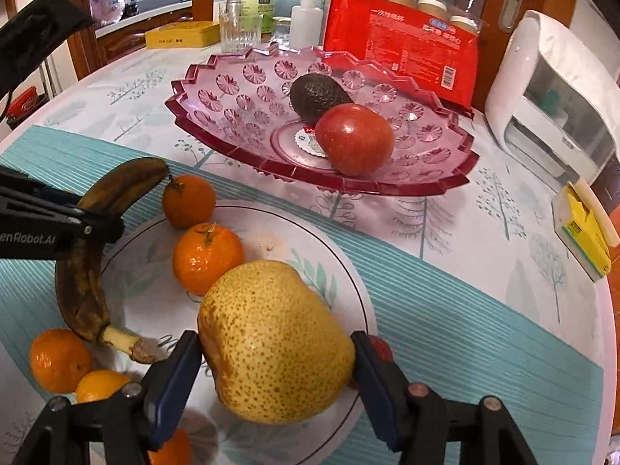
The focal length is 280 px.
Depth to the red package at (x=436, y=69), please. 0.313 m
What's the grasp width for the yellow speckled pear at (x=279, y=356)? 0.051 m
